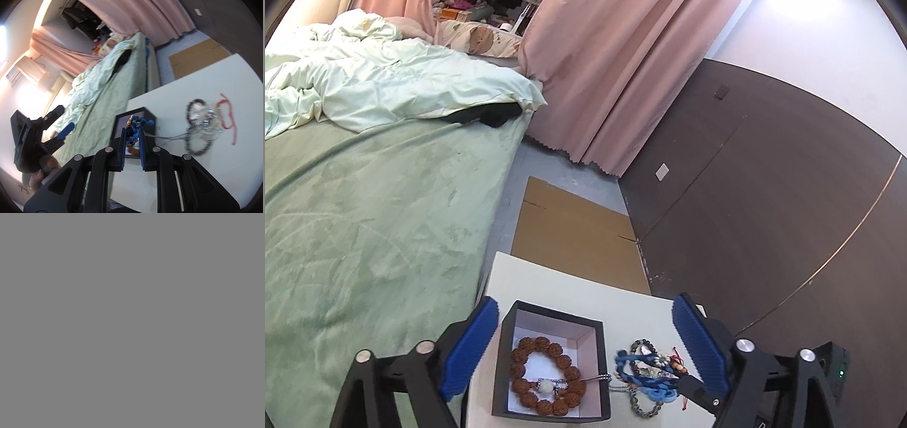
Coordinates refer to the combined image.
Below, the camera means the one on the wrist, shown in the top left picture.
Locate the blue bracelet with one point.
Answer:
(136, 127)

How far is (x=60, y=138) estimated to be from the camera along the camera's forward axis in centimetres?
19.2

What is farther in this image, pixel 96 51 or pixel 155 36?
pixel 96 51

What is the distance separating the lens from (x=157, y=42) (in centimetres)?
133.8

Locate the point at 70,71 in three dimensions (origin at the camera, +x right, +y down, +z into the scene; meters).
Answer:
(-1.465, -0.802, 1.995)

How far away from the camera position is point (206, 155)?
0.436ft

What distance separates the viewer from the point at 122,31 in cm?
115.1

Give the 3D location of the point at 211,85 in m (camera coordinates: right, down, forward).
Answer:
(0.196, -0.048, 0.190)

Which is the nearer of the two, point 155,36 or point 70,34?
point 155,36

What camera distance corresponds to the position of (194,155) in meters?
0.150

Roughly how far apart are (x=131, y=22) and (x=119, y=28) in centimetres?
19.4

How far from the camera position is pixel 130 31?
3.882 ft

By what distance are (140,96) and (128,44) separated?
597mm

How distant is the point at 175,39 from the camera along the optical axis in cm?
129.4

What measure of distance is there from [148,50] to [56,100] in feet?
6.783

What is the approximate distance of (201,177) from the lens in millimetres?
43

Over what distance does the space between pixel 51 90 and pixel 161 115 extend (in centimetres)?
243.1

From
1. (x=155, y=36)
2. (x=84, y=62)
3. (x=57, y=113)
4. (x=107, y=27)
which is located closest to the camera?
(x=57, y=113)
